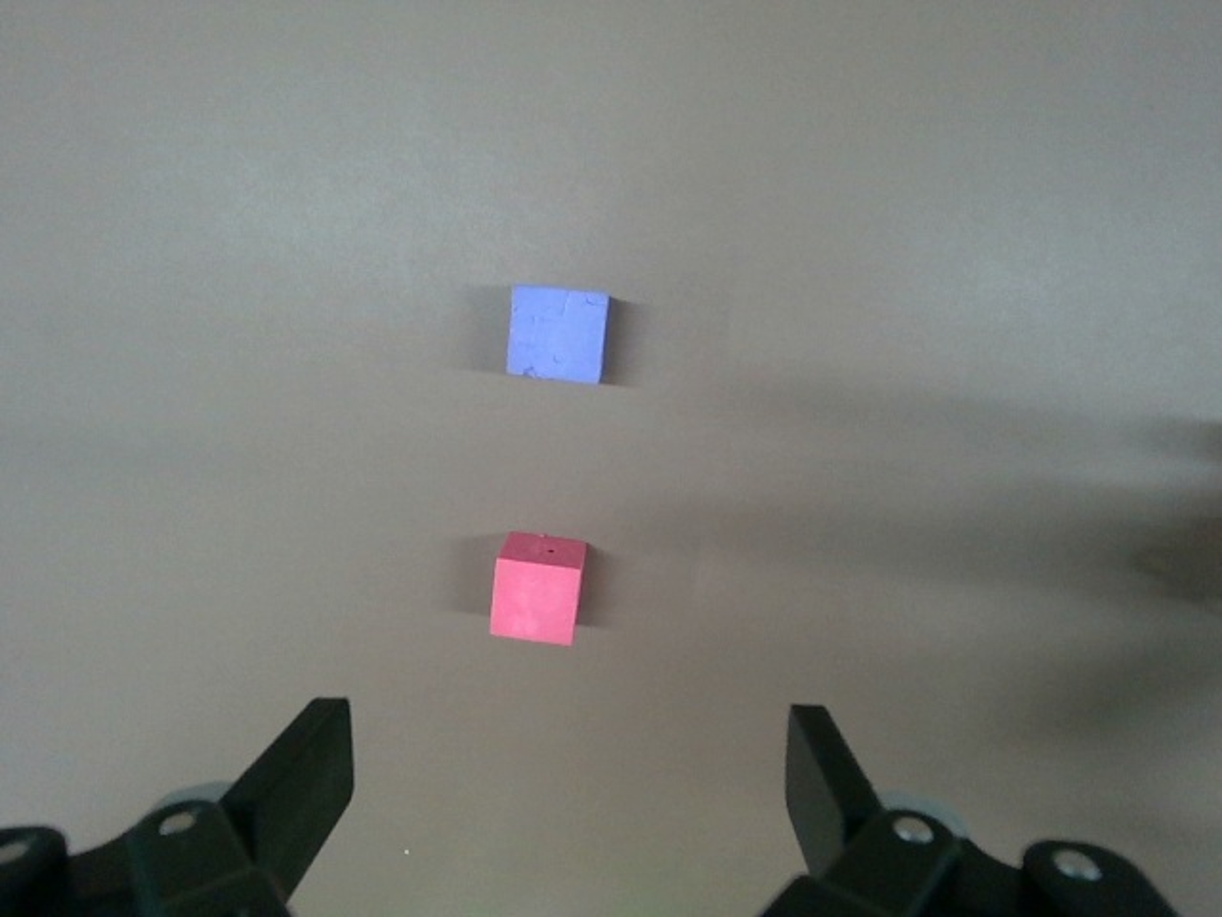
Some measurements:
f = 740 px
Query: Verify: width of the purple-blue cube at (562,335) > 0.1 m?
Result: Nope.
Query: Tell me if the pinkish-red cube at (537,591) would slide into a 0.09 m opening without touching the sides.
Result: Yep.
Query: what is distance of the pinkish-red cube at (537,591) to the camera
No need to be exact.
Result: ~0.52 m.
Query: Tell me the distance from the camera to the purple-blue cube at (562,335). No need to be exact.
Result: ~0.48 m.
